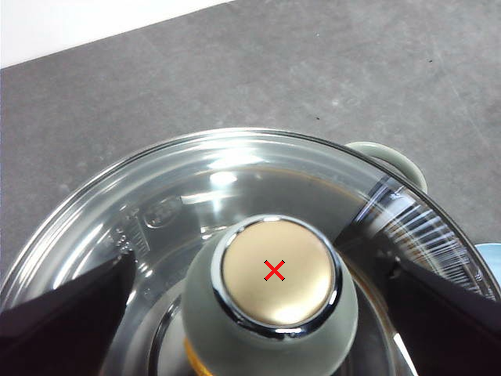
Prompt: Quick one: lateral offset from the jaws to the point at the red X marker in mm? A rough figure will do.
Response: Right: 7 mm.

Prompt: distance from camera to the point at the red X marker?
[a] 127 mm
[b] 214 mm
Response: [a]

